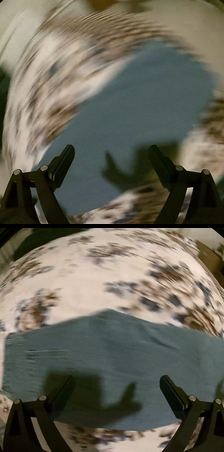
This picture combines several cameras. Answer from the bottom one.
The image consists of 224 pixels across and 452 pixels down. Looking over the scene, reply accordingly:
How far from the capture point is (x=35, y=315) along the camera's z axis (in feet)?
0.777

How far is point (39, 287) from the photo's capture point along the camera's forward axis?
10.91 inches

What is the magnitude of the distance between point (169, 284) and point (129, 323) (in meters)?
0.208

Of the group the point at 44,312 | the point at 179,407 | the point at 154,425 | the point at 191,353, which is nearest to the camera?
the point at 179,407

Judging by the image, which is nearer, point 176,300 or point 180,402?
point 180,402

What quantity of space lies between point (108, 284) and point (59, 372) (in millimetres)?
247

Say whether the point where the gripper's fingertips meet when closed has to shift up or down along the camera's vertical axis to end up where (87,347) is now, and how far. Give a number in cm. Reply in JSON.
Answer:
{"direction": "up", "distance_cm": 2.6}

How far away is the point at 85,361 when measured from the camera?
19.2 centimetres

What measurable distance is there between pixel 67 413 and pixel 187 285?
1.677 feet

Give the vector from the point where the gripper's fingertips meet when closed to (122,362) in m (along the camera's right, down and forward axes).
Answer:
(0.015, 0.001, 0.062)

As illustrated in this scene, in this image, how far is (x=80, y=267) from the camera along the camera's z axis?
0.293 meters

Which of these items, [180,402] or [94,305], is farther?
[94,305]

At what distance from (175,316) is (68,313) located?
0.873ft

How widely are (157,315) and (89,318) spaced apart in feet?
0.507

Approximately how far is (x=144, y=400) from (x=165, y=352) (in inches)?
4.23

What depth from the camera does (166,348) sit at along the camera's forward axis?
0.657 feet

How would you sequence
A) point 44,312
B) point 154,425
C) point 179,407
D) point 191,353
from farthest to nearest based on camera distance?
point 44,312 > point 191,353 > point 154,425 > point 179,407

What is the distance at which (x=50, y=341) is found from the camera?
20.4 cm

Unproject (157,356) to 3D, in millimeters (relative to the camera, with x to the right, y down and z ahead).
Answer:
(92, 32, 196)

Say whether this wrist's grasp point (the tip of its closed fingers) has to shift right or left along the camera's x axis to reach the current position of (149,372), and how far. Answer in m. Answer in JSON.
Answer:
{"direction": "right", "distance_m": 0.066}

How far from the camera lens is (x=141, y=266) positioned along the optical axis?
287 mm

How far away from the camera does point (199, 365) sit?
0.611 ft

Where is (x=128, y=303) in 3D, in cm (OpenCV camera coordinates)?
(3.7, -8.6, 23.6)

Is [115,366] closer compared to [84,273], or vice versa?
[115,366]

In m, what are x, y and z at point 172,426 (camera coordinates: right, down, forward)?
(0.140, 0.204, 0.153)

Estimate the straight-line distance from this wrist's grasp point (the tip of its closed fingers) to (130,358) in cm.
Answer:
7.2

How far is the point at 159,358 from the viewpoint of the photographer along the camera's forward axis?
0.195 metres
